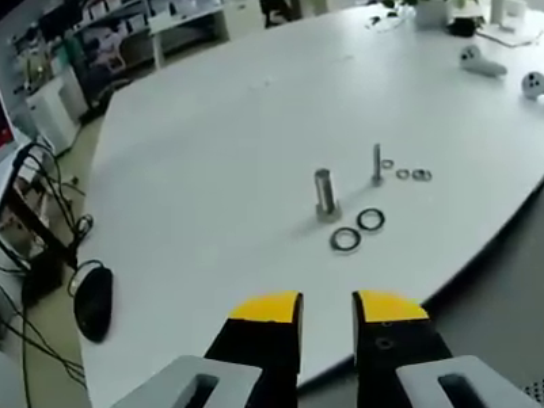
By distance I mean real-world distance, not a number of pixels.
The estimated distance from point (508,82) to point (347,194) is 52.1 cm.
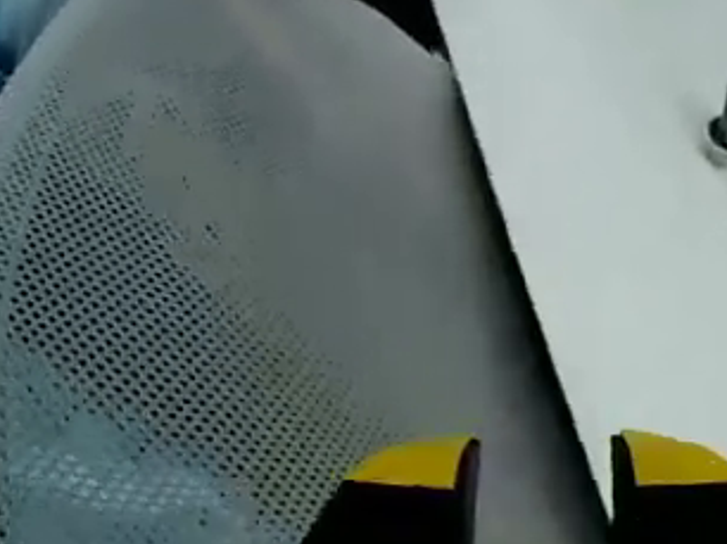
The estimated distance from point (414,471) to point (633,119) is 31.7 cm.
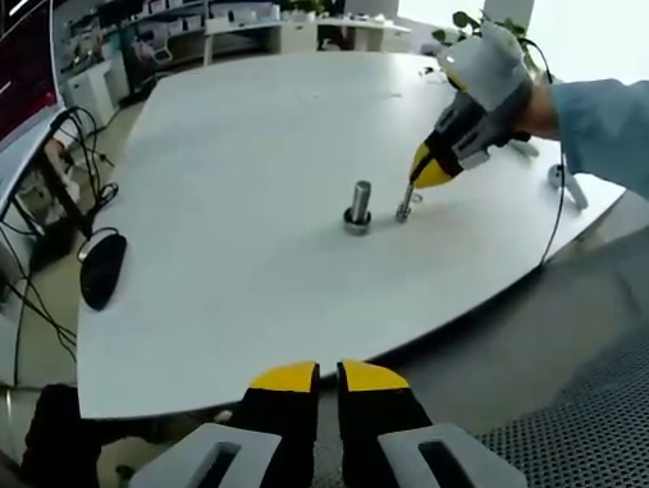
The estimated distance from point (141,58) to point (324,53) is 394.5 cm.
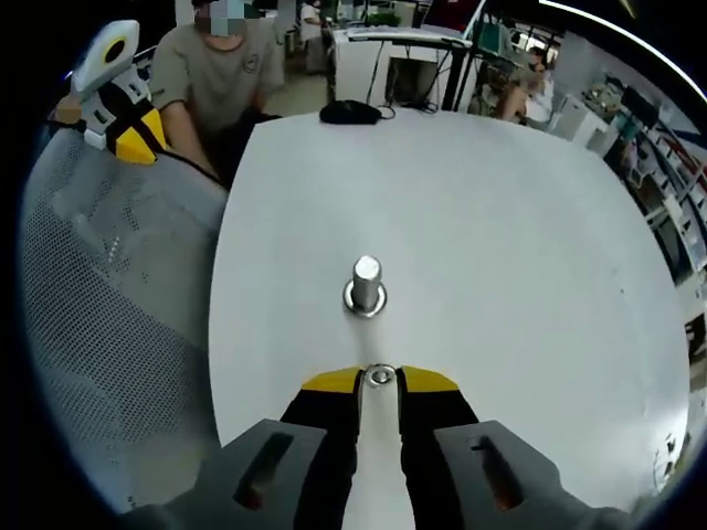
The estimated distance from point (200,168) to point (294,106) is 255.6 cm.
